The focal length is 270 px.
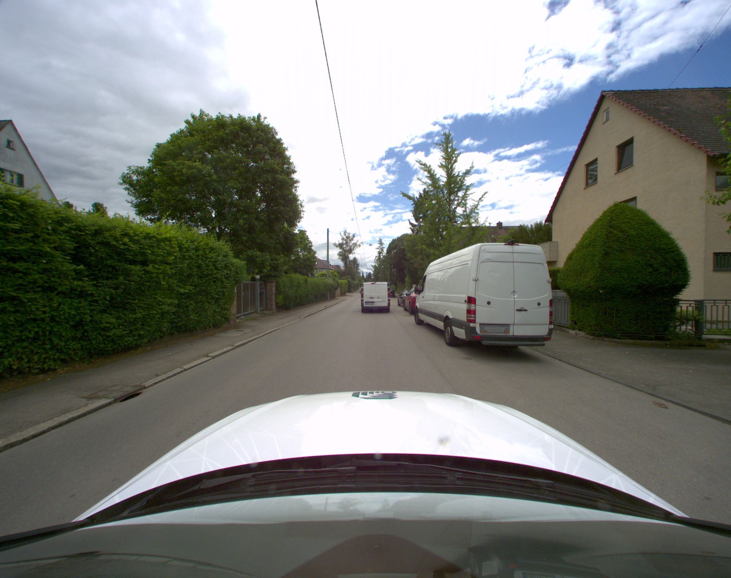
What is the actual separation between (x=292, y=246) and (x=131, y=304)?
1222cm

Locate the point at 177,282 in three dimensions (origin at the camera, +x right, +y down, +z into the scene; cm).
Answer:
(-534, -12, 757)

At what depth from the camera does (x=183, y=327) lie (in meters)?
8.21

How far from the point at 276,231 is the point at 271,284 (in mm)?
4082

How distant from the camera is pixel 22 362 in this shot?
14.6ft

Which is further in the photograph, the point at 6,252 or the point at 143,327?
the point at 143,327

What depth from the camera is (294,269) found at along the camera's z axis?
1470 inches

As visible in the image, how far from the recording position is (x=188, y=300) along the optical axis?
26.8 ft

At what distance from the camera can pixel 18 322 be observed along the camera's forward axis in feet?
14.0

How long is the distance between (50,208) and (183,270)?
10.3ft

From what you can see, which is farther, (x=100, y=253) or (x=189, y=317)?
(x=189, y=317)

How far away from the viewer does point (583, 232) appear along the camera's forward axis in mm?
8256

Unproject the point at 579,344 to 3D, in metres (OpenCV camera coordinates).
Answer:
(5.49, 1.48, 7.20)

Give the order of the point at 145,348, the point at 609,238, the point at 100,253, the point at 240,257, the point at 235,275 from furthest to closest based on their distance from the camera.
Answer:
1. the point at 240,257
2. the point at 235,275
3. the point at 609,238
4. the point at 145,348
5. the point at 100,253

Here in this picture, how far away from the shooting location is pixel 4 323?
4.10 metres

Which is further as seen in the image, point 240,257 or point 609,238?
point 240,257

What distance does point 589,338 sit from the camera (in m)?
7.73

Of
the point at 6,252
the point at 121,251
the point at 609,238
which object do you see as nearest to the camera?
the point at 6,252

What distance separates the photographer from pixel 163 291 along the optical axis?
711 cm

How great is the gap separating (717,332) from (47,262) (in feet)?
51.2

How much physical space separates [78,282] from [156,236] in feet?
6.73

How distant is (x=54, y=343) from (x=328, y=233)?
103ft

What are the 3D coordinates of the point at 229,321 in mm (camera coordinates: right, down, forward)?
(-5701, 1359, 11058)
